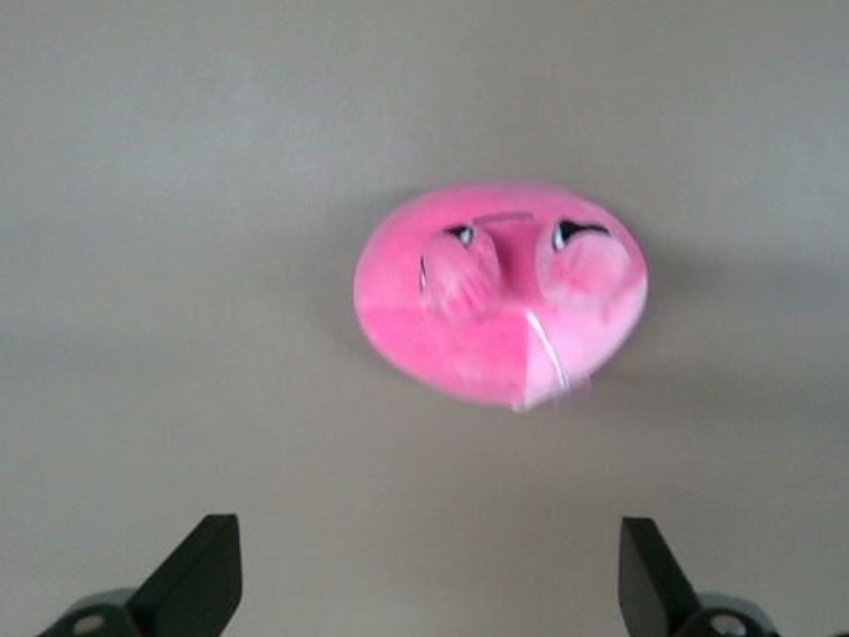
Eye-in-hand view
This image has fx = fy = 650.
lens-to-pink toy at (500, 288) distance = 35.1 centimeters.
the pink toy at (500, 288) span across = 16.7 centimeters.
